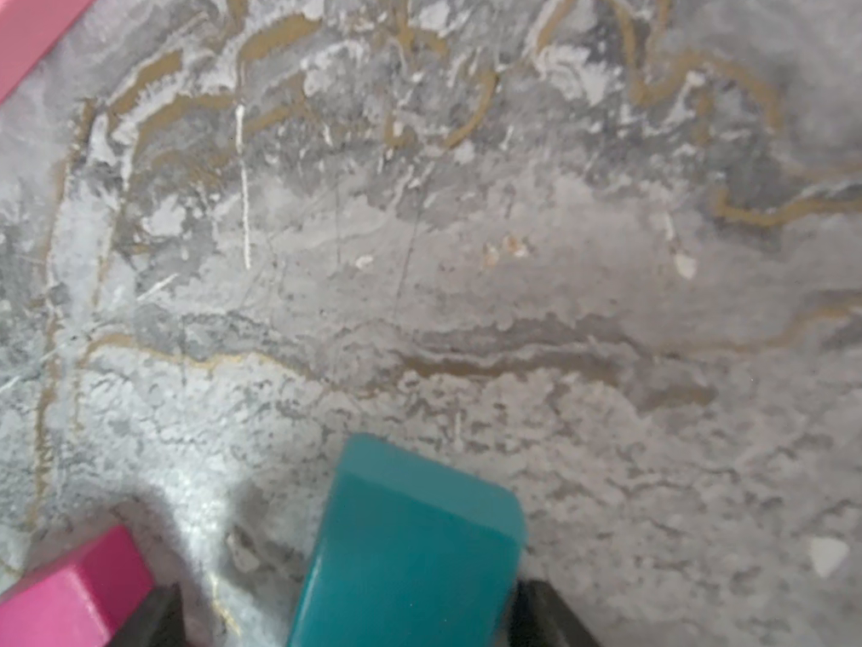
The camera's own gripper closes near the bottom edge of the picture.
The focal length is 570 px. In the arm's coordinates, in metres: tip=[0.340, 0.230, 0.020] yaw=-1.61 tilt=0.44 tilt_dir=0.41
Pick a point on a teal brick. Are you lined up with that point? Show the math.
Teal brick: pixel (415, 562)
Spot straight below the gripper: (356, 620)
Gap right in the image ≈ 0.010 m
Gap up in the image ≈ 0.015 m
Image right, in the arm's axes = (cos(yaw), sin(yaw)) = (cos(-1.61), sin(-1.61)) = (-0.039, -0.999)
Image up, in the arm's axes = (-sin(yaw), cos(yaw)) = (0.999, -0.039)
Move = gap right × image right + gap up × image up = 0.010 × (-0.039, -0.999) + 0.015 × (0.999, -0.039) = (0.015, -0.011) m
New position = tip + move = (0.340, 0.230) + (0.015, -0.011) = (0.355, 0.219) m
Length of the move = √(0.015² + (-0.011)²) = 0.019 m
Lined up (within 0.02 m)? 0.019 < 0.02, so yes
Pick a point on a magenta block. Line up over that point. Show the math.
Magenta block: pixel (40, 632)
Spot straight below the gripper: (356, 620)
Gap right in the image ≈ -0.054 m
Gap up in the image ≈ -0.005 m
Image right, in the arm's axes = (cos(yaw), sin(yaw)) = (cos(-1.61), sin(-1.61)) = (-0.039, -0.999)
Image up, in the arm's axes = (-sin(yaw), cos(yaw)) = (0.999, -0.039)
Move = gap right × image right + gap up × image up = -0.054 × (-0.039, -0.999) + (-0.005) × (0.999, -0.039) = (-0.003, 0.054) m
New position = tip + move = (0.340, 0.230) + (-0.003, 0.054) = (0.337, 0.284) m
Length of the move = √((-0.003)² + 0.054²) = 0.054 m
Lined up before the move (within 0.02 m)? 0.054 ≥ 0.02, so no
